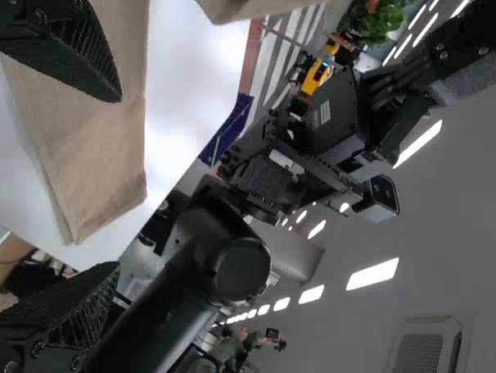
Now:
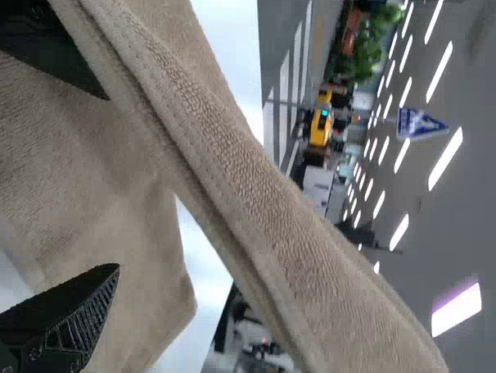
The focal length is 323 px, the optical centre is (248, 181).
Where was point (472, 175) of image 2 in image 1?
[433, 166]
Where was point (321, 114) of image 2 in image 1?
[321, 64]
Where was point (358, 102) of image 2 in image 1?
[362, 65]
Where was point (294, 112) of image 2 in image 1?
[295, 53]
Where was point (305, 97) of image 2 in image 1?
[312, 40]
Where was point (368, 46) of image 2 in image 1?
[392, 9]
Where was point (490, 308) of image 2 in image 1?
[399, 279]
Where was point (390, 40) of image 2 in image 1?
[417, 10]
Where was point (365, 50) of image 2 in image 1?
[387, 13]
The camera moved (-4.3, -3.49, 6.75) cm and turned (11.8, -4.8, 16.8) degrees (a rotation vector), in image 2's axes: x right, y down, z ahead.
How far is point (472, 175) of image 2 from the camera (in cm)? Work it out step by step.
Match in image 1: (433, 166)
Lens distortion: small
With the camera's turn undone = (433, 166) rotated by (-11.8, 4.8, -16.8) degrees = (466, 173)
Parallax in x = 466 - 472 = -6 px, too small to triangulate
Depth by eye ~ 406.3 cm
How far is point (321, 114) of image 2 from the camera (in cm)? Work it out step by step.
Match in image 1: (321, 64)
Lens distortion: small
With the camera's turn undone = (321, 64) rotated by (-11.8, 4.8, -16.8) degrees = (318, 114)
Parallax in x = 318 - 321 = -3 px, too small to triangulate
Depth by eye ~ 720.2 cm
